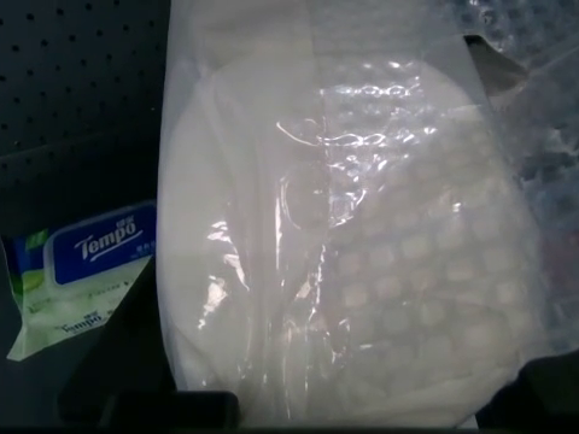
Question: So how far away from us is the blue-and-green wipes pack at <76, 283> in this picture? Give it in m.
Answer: The blue-and-green wipes pack at <76, 283> sits about 0.32 metres away.

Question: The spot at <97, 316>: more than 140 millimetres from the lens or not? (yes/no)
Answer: Yes.

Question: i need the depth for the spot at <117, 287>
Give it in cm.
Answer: Roughly 32 centimetres from the viewpoint.

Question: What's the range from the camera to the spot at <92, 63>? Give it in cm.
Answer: Estimated at 39 centimetres.

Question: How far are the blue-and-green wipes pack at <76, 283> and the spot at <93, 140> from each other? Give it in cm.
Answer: Straight line: 20 centimetres.

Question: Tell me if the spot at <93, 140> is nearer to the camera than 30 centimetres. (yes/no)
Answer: No.

